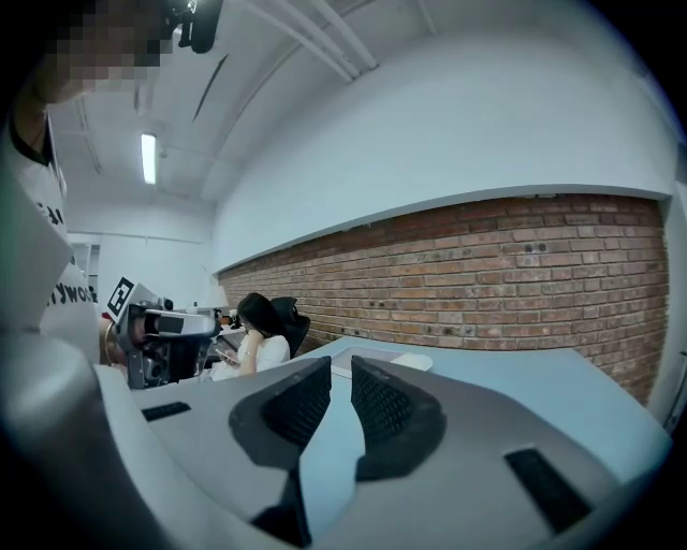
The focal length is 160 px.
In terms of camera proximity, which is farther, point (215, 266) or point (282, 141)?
point (215, 266)

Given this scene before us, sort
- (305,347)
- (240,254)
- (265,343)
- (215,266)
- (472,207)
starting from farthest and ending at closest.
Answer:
(215,266), (240,254), (305,347), (265,343), (472,207)

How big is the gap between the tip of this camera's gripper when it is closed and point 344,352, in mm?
652

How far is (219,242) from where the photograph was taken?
256.1cm

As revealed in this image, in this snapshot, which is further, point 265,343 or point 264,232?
point 264,232

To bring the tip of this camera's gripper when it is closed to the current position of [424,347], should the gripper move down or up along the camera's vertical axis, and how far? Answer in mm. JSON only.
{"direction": "down", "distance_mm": 291}

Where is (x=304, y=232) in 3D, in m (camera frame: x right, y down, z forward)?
(-0.271, -0.318, 1.082)

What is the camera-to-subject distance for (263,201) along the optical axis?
1.488 m

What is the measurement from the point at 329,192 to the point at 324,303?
2.456ft

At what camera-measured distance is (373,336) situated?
913 millimetres

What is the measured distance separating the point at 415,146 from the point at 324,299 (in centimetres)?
107.1

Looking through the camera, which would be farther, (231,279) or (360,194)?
(231,279)

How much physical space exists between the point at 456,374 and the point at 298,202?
1349mm

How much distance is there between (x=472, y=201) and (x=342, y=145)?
0.848m

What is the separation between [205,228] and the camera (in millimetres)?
2935

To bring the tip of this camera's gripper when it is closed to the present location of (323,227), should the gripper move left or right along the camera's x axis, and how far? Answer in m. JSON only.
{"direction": "left", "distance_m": 0.115}

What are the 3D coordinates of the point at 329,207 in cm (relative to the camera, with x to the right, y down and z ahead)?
(-8.8, -43.6, 94.8)

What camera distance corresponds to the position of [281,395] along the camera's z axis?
64 mm

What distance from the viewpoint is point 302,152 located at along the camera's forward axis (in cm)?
113.9

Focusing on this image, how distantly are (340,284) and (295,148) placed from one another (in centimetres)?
128.7

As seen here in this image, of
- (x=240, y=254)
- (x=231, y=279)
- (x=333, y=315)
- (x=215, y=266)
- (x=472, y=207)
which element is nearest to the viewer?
(x=472, y=207)

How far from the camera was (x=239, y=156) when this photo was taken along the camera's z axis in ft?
7.244

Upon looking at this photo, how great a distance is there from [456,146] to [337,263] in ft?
3.049

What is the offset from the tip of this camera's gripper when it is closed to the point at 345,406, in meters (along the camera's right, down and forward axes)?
(0.012, 0.300, 0.271)

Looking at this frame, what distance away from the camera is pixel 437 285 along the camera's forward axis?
0.717 m

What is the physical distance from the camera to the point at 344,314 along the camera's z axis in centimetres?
103.9

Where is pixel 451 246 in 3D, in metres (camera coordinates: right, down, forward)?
(0.513, -0.152, 0.678)
